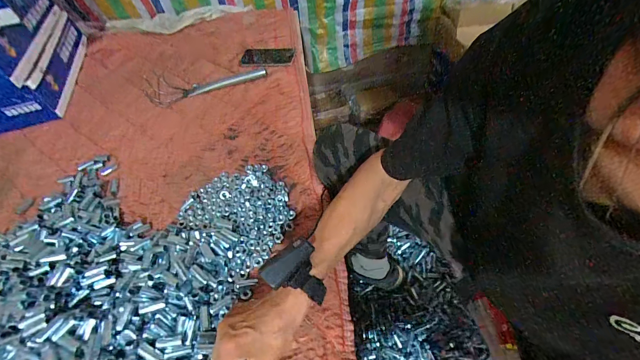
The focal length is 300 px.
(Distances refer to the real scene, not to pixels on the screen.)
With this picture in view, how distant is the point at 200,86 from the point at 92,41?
0.407 metres

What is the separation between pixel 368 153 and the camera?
0.549 meters

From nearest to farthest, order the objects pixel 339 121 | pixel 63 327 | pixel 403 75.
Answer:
pixel 63 327 < pixel 403 75 < pixel 339 121

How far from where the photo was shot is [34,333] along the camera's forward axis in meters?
0.394

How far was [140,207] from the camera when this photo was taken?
1.901 ft

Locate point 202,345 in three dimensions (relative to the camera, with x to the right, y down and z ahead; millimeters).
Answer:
(-159, 222, 409)

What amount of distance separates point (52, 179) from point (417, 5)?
1.201 m

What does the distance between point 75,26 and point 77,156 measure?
0.453m

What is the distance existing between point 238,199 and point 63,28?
0.720m

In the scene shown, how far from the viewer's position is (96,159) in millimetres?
650

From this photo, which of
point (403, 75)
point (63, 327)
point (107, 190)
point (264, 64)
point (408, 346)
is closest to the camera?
point (63, 327)

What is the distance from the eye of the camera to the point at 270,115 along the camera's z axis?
0.730m

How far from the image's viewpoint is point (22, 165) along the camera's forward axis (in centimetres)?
64.6

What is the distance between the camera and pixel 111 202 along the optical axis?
565mm

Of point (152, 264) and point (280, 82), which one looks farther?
point (280, 82)

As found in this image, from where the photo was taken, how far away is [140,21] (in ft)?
2.935

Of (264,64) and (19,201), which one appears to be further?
(264,64)

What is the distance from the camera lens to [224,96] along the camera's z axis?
0.778 meters

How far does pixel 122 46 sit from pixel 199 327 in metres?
0.884

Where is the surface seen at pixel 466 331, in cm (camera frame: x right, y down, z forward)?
(35.2, 36.4, 73.2)

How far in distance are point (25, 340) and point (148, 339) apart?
5.90 inches

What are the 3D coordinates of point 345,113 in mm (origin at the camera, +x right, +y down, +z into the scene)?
(110, -292, 1326)
